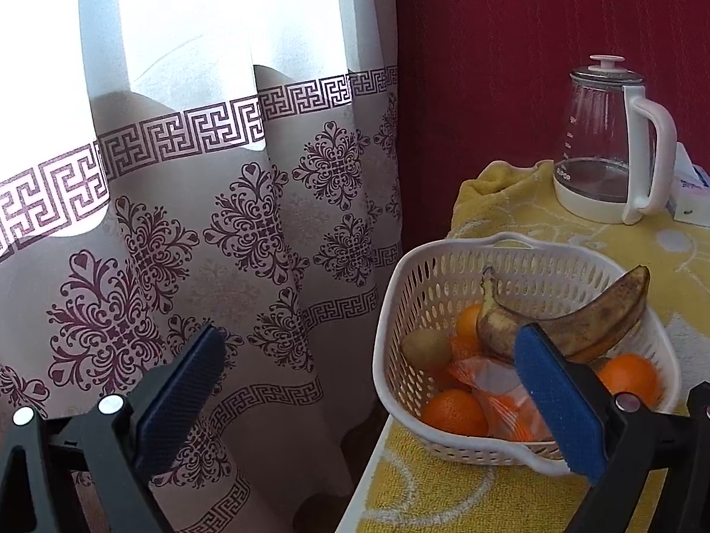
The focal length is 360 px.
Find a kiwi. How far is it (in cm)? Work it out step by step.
Pixel: (427, 349)
Opposite edges: (404, 357), (448, 342)
Span in the image = sqrt((448 - 404)^2 + (357 - 342)^2) = 46 px
True span: about 2.6 cm
Depth = focal length * true span / span in the image = 360 * 2.6 / 46 = 20.3 cm
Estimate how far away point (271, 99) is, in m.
0.511
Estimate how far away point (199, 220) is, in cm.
37.5
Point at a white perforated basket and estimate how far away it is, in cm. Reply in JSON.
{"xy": [545, 280], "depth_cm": 24.5}
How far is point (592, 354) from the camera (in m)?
0.157
